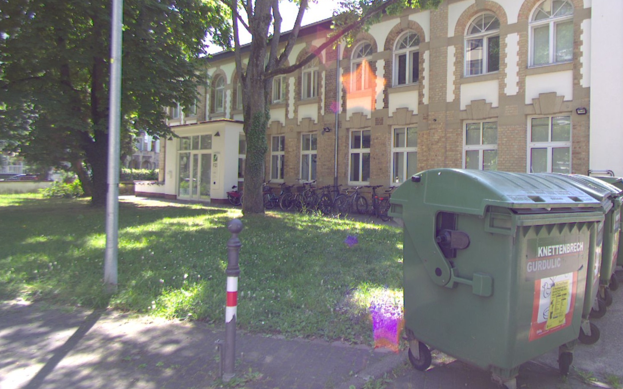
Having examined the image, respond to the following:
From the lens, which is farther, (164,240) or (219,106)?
(219,106)

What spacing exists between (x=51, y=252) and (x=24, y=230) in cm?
325

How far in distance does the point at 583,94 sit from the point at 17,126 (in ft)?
52.7

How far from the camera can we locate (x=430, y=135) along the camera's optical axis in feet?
47.5

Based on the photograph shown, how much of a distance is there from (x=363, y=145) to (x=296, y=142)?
3.60m

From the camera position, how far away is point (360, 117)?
16.7m

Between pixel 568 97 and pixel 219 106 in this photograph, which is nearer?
pixel 568 97

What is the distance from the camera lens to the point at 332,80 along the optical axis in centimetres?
1759

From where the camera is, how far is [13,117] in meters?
12.8

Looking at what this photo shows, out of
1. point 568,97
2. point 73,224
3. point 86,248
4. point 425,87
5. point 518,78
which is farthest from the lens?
point 425,87

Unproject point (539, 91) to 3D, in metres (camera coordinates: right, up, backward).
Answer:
(6.75, 2.93, -12.06)

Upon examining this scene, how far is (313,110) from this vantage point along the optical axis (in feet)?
61.2

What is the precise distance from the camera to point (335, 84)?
57.5ft

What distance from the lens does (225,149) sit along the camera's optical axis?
1980 centimetres

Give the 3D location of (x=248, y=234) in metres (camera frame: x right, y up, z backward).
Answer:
(-1.23, -0.75, -8.62)

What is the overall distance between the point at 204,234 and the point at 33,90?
10.6m

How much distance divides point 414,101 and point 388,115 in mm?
1203

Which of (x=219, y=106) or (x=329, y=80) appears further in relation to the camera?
(x=219, y=106)

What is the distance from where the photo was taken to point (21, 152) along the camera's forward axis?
1291cm

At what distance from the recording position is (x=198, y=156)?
2149cm

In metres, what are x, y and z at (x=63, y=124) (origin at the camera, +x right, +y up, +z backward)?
(-7.10, 1.96, -12.68)

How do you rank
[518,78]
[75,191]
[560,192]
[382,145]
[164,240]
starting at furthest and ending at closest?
[75,191]
[382,145]
[518,78]
[164,240]
[560,192]

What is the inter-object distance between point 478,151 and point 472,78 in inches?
94.2
